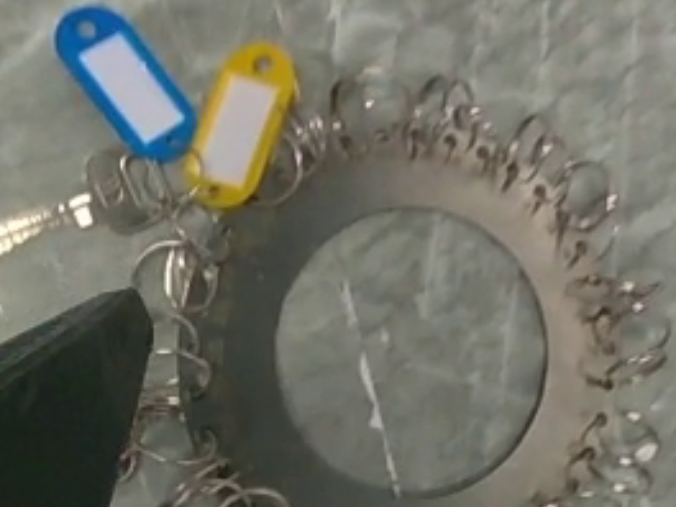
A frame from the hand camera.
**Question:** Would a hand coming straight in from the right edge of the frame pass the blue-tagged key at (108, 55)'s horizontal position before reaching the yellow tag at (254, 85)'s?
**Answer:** no

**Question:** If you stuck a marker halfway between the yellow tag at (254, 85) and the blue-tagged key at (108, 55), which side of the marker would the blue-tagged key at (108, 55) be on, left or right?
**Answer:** left

